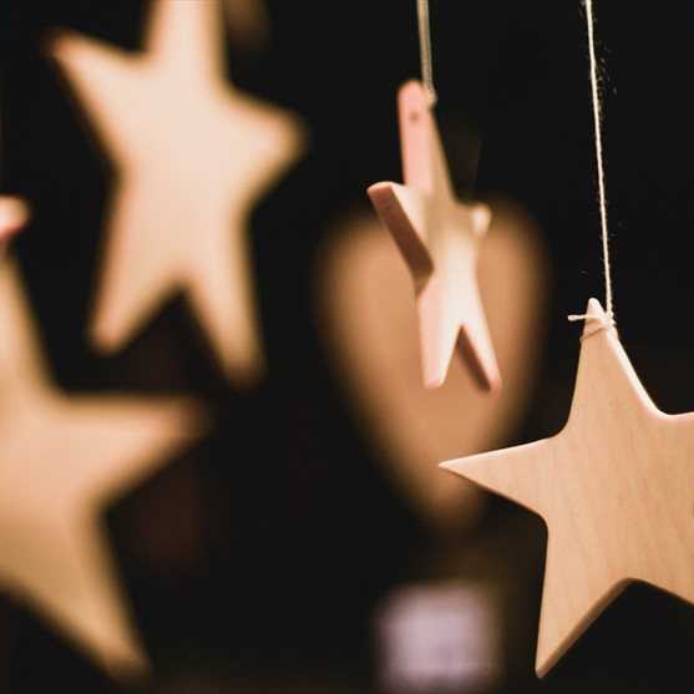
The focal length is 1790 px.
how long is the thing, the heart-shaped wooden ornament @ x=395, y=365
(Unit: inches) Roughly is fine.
4 inches.
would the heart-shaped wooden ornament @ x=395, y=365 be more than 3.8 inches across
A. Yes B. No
B
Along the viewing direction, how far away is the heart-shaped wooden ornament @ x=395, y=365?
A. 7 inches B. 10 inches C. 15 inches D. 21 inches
D
